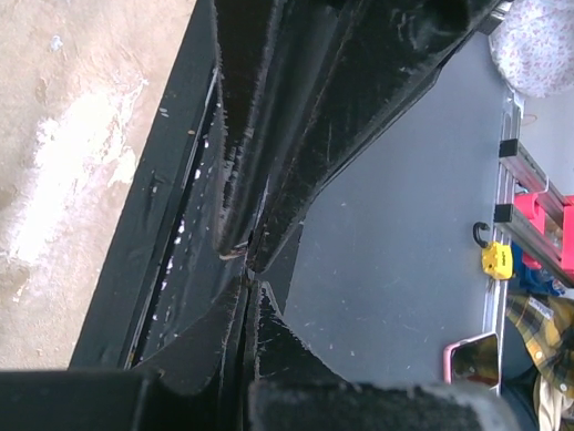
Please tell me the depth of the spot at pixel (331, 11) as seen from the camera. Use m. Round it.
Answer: Somewhere near 0.08 m.
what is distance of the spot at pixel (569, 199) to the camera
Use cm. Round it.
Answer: Somewhere near 90 cm.
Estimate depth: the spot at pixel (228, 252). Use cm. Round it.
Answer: Around 13 cm.
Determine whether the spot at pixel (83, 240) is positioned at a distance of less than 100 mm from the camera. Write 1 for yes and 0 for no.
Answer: 0
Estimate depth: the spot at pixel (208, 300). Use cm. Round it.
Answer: Around 31 cm.
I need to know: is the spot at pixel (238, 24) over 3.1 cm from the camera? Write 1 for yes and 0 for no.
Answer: 1
